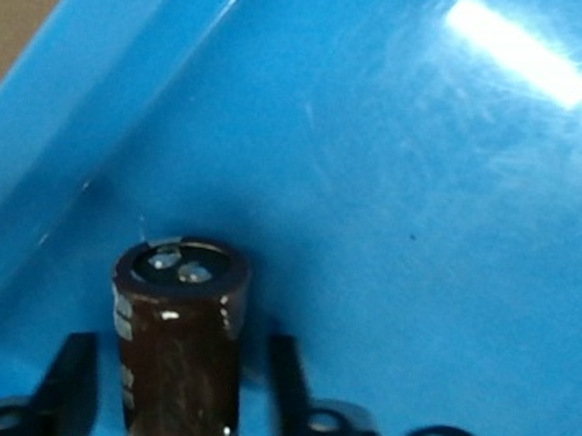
To point straight at the dark cylindrical electrolytic capacitor located at (179,290), the robot's hand shifts in its camera picture up.
The distance between the lens and the dark cylindrical electrolytic capacitor located at (179,290) is 4.8 inches.
